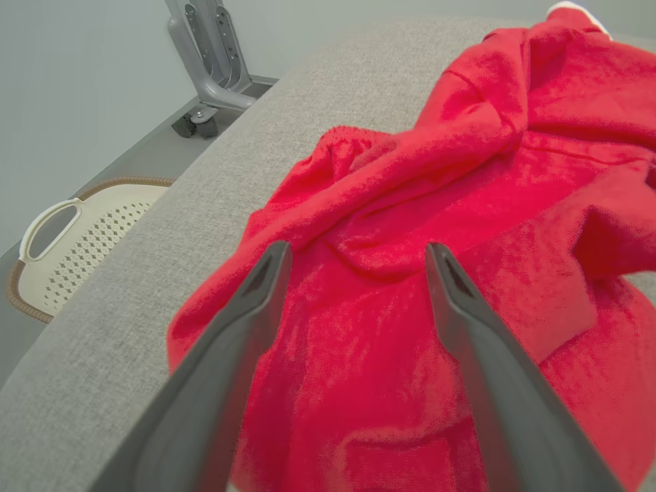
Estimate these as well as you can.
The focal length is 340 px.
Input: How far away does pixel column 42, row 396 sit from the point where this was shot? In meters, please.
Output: Estimated at 0.154 meters.
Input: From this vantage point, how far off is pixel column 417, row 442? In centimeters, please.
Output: Estimated at 8.5 centimeters.
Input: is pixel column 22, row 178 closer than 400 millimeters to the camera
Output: nope
